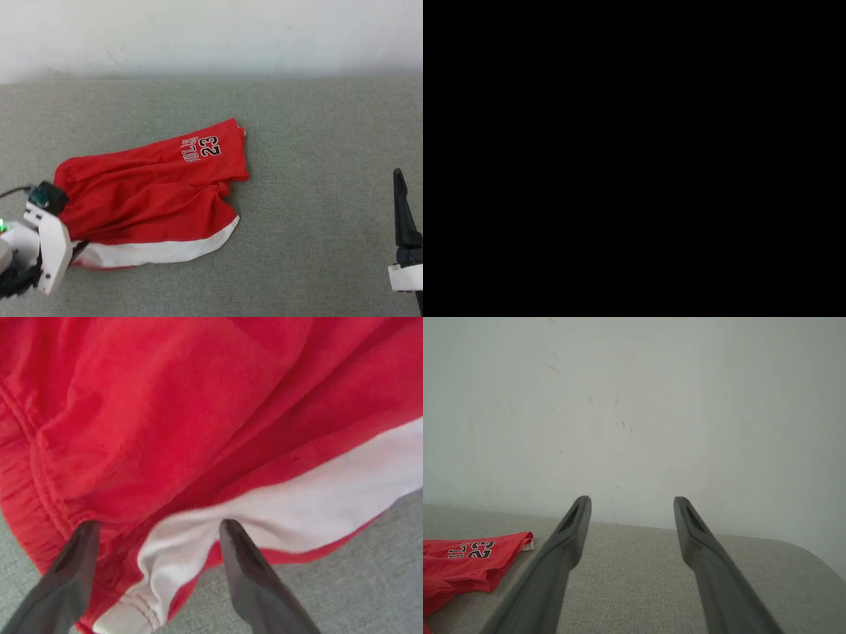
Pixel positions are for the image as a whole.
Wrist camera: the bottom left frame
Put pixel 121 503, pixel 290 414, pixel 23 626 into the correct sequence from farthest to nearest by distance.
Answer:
pixel 290 414, pixel 121 503, pixel 23 626

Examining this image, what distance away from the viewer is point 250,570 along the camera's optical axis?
8.3cm

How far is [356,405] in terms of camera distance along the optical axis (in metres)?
0.13

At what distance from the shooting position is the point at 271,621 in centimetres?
7.1

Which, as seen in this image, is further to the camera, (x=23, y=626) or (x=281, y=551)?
(x=281, y=551)

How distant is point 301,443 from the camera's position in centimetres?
13.3

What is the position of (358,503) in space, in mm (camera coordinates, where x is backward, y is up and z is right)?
(-135, -12, 61)

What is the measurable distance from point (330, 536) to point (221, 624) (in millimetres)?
63

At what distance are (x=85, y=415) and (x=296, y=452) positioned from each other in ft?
0.28

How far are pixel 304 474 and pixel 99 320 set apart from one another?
0.10m

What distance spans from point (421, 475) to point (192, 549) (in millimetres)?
100

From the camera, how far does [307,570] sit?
14.5 cm

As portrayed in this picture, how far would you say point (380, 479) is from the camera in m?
0.14

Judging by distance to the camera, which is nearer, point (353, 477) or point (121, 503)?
point (121, 503)

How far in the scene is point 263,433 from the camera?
130 mm

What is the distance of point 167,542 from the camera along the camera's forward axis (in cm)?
11.6

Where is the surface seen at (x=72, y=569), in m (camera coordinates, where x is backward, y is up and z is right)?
(-0.076, -0.025, -0.037)
